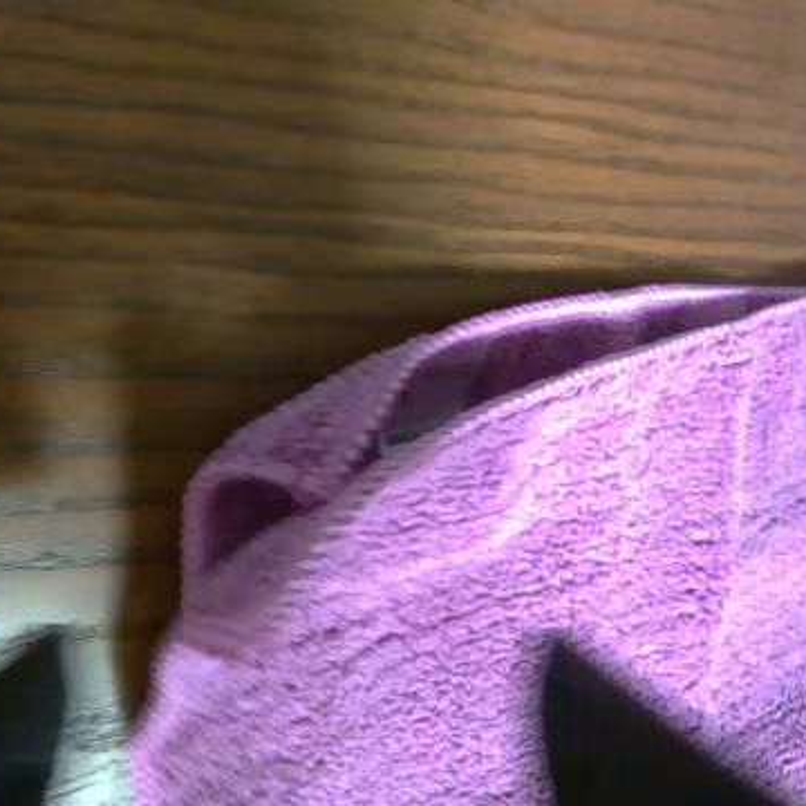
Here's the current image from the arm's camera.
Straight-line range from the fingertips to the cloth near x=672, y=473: 11.6 cm.
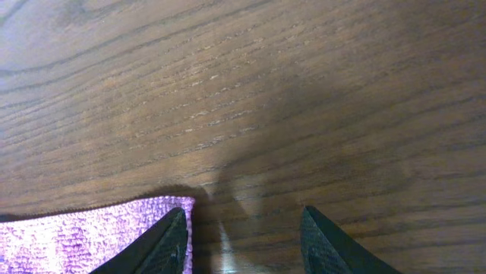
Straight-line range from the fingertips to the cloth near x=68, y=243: 10.7 cm.
